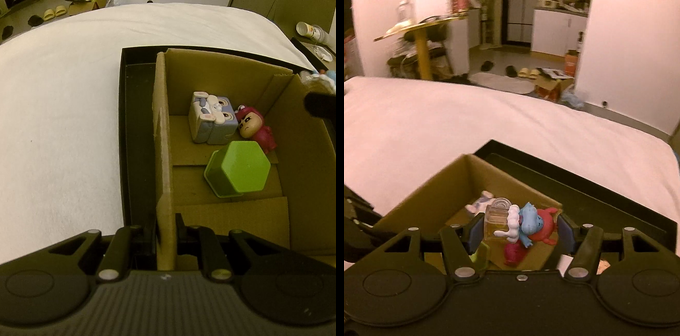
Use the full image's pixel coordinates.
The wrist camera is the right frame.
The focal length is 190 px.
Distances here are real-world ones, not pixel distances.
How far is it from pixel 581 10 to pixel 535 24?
63.2 centimetres

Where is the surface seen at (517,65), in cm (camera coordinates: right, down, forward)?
(5.2, -116.5, 197.8)

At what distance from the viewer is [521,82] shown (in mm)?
1624

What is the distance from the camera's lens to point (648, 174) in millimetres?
370

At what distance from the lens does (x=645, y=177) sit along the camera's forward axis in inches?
14.30

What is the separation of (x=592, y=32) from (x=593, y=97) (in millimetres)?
515

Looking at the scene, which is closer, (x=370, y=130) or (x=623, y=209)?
(x=623, y=209)

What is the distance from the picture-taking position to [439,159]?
1.287ft

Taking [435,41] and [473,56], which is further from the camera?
[473,56]

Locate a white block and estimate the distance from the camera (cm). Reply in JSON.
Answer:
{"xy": [564, 258], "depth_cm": 24.0}

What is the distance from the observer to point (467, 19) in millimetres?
1397

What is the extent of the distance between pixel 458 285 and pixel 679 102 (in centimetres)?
164.1

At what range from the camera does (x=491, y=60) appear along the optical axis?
213.6 cm

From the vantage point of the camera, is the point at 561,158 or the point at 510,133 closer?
the point at 561,158

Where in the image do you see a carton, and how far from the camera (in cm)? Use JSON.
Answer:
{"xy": [550, 85], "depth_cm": 134.1}

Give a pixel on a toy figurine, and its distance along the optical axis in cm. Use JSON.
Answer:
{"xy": [517, 222], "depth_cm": 12.7}

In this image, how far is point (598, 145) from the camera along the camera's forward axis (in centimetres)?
43.9

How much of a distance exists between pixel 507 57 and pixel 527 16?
92.6 cm

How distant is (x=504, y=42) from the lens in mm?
2707

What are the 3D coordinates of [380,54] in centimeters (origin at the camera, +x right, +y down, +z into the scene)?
(-119.3, -100.9, 120.1)
